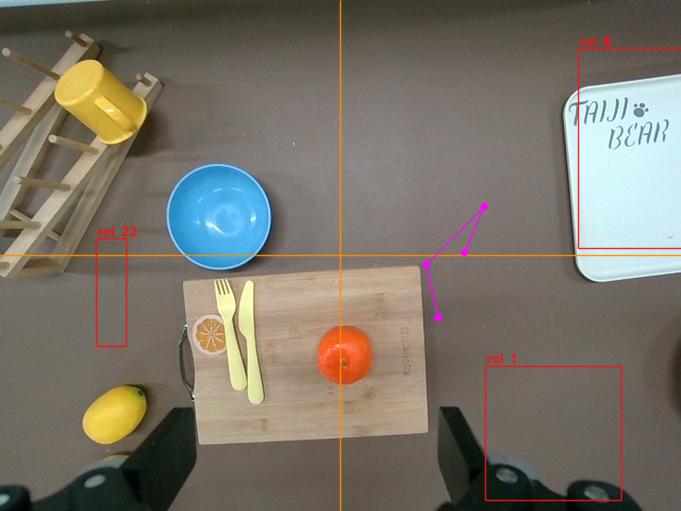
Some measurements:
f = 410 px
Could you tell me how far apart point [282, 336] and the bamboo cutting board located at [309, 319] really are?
0.044 m
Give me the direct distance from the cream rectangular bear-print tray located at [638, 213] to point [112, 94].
0.694 m
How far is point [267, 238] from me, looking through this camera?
0.581 m
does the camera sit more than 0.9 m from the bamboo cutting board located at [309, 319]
No
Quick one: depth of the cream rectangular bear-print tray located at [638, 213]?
0.567 m
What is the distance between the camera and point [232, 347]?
0.569 m
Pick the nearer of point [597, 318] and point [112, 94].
Point [112, 94]
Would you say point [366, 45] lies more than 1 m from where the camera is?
No
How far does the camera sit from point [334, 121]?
0.569 m
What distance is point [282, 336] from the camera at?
0.574 m
